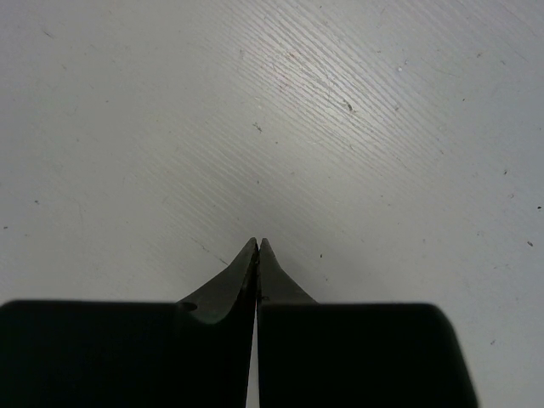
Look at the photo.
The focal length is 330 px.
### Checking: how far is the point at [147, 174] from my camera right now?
23.8 cm.

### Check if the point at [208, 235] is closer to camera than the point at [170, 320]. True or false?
False.

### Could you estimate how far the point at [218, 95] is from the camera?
22.4 cm.

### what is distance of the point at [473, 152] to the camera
21.4 cm.

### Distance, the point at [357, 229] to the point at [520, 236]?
10.7 cm.

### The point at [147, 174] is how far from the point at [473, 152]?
22.1 cm.

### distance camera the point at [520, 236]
21.9 cm.

